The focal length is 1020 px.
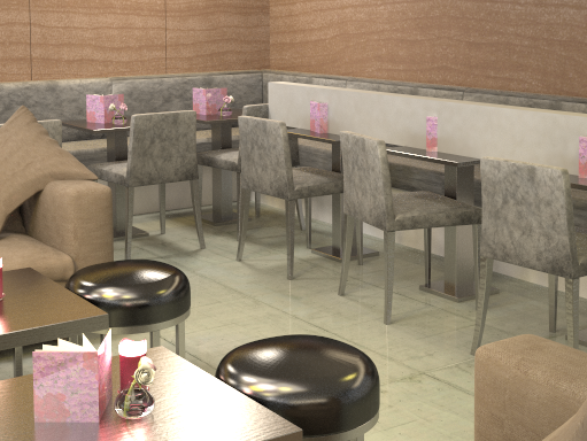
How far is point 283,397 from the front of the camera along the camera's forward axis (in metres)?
2.48

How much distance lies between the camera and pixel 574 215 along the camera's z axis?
452 cm

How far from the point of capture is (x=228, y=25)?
7145 mm

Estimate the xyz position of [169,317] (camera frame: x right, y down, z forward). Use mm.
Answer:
(-402, 309, 3358)

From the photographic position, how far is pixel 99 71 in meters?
6.65

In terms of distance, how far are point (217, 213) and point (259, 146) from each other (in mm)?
1310

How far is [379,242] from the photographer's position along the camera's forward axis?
18.7ft

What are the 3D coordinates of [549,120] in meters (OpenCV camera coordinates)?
(1.02, -0.40, 4.03)

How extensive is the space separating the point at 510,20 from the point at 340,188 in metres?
1.36

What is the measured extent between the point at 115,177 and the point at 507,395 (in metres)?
3.63

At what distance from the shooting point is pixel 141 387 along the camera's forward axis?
234 centimetres

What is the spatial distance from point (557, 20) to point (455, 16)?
2.47 feet

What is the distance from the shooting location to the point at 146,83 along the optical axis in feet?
21.9

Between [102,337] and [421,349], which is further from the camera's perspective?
[421,349]

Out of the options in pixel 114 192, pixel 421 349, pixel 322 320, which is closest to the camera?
pixel 421 349

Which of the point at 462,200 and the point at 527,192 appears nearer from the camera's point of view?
the point at 527,192

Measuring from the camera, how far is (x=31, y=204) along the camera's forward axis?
13.7 ft

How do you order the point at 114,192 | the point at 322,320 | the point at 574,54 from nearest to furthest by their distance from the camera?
the point at 322,320 → the point at 574,54 → the point at 114,192

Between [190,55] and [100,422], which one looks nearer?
[100,422]

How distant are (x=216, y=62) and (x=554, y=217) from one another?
404 centimetres

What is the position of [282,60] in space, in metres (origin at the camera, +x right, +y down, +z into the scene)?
(-0.08, -1.15, 7.27)

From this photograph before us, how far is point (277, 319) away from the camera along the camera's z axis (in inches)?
172

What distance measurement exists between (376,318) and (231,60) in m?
3.32
